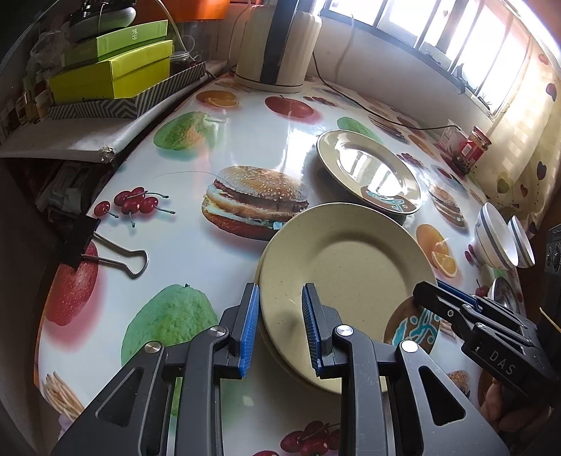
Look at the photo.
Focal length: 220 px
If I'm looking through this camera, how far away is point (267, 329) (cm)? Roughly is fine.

Somewhere near 11 cm.

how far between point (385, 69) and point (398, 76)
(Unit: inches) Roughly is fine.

The distance is about 2 in.

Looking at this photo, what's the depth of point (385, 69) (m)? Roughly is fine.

Somewhere near 0.43 m.

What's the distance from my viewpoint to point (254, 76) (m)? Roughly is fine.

That's 0.32 m.

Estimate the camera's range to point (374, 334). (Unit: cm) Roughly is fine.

Around 13 cm.

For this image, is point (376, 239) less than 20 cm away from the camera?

yes

